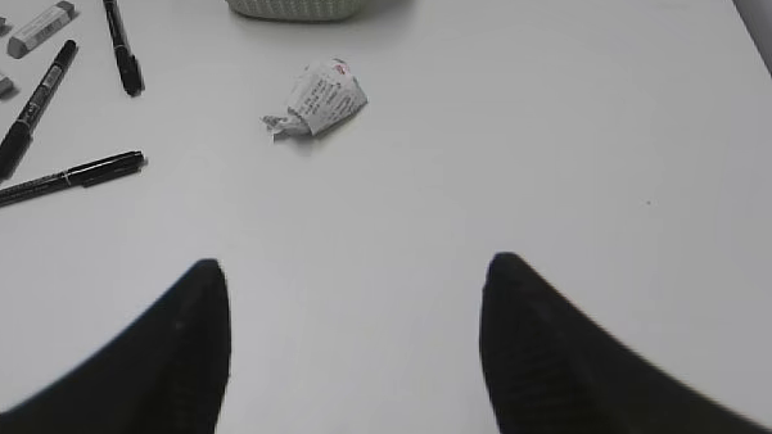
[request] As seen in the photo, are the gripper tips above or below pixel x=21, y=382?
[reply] Above.
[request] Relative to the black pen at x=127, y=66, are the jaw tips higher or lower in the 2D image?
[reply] Lower.
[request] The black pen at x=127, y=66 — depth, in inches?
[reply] Roughly 19.0 inches.
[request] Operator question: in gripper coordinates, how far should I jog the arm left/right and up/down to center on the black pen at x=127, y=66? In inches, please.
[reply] Left: 6.6 inches / down: 2.0 inches.
